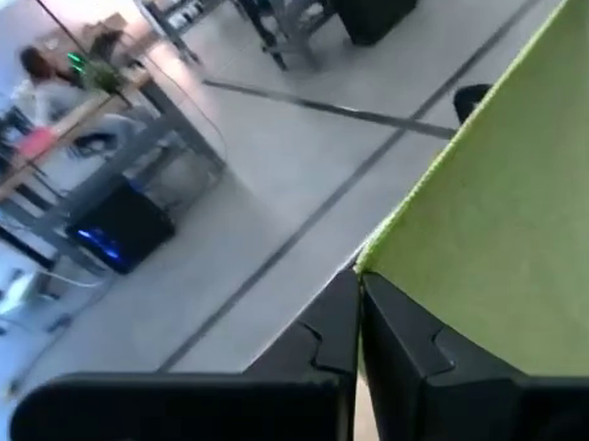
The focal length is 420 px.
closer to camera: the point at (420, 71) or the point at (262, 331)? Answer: The point at (262, 331).
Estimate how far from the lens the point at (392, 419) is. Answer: 0.07 meters.
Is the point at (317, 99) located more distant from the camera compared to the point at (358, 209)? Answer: Yes.
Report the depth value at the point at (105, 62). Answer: 2.75 meters.
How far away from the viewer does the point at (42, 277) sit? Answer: 3.40 meters.
